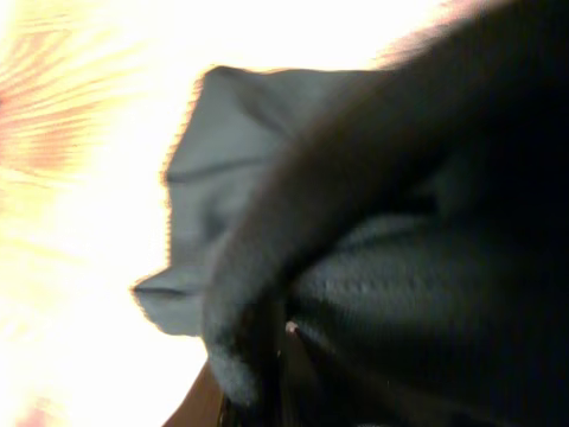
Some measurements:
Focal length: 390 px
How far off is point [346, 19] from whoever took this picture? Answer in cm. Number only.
22.4
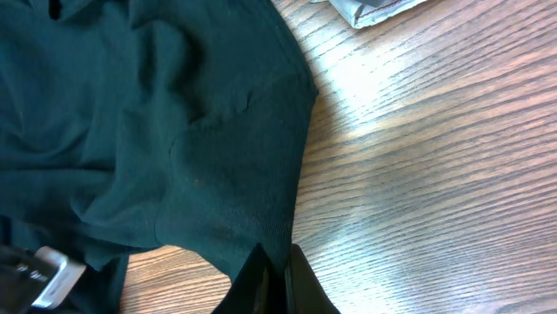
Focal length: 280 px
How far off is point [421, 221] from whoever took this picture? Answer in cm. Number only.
21.5
